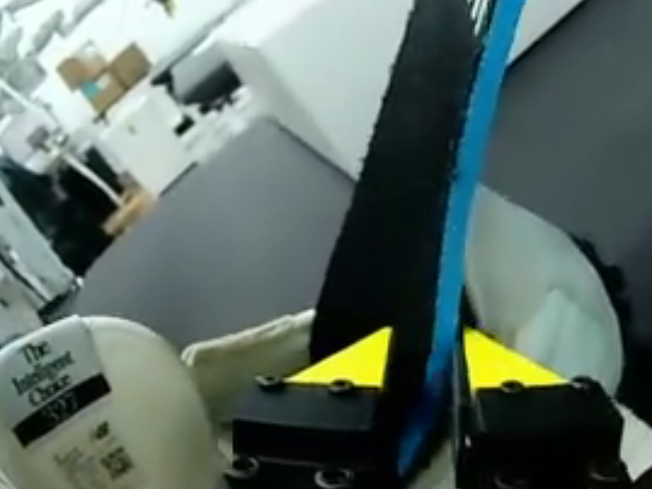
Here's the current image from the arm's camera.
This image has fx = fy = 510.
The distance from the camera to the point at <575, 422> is 7.5 centimetres.
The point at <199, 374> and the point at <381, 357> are 8.3 centimetres apart.
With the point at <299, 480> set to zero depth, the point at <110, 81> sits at 377.4 centimetres.
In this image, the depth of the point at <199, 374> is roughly 16.4 centimetres.
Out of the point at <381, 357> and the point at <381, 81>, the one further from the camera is the point at <381, 81>.
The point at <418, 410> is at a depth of 10.9 centimetres.
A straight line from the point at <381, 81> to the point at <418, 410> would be 29.8 centimetres long.
